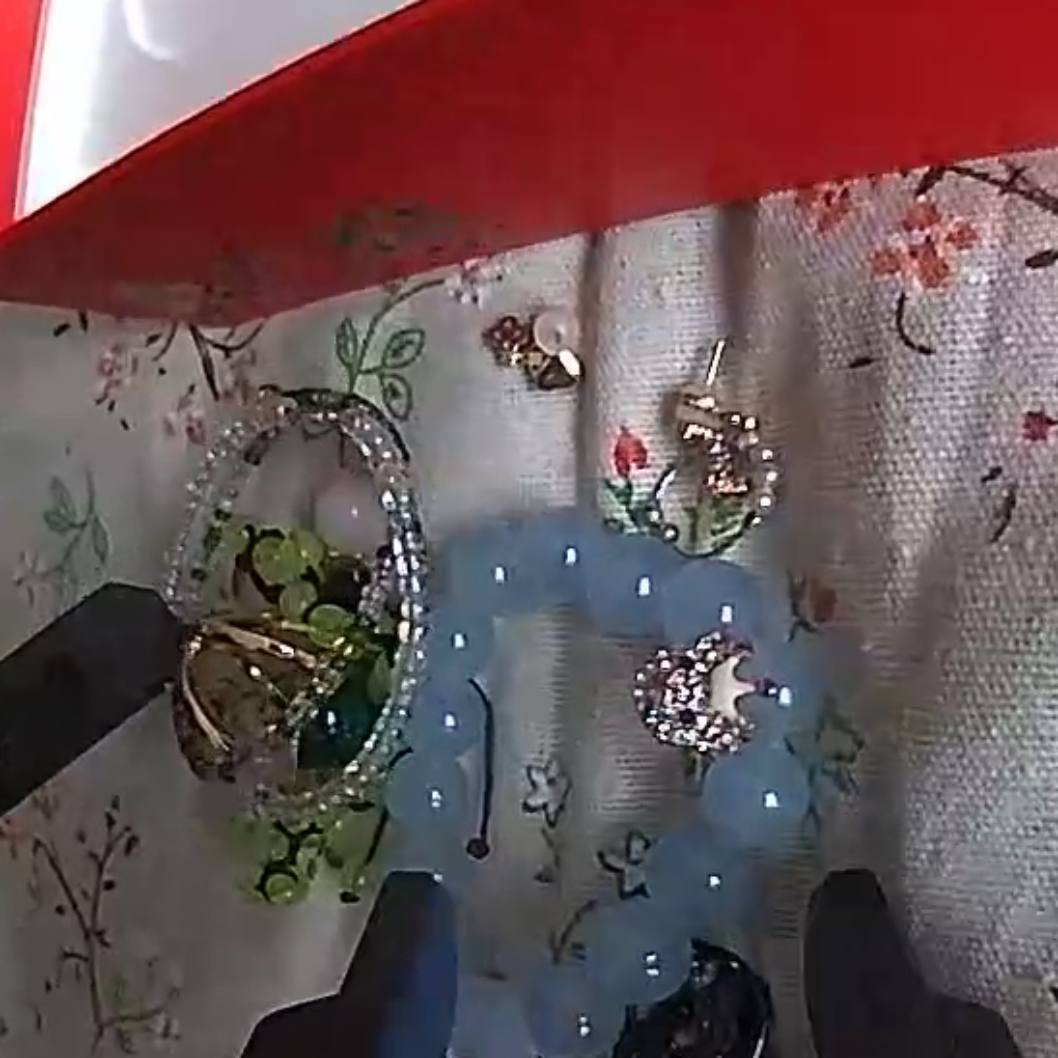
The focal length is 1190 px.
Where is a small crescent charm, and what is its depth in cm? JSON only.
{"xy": [705, 684], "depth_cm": 13.6}
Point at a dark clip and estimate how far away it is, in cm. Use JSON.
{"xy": [705, 1051], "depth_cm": 12.5}
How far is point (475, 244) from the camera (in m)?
0.149
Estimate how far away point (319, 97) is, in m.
0.096
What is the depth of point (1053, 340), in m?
0.107
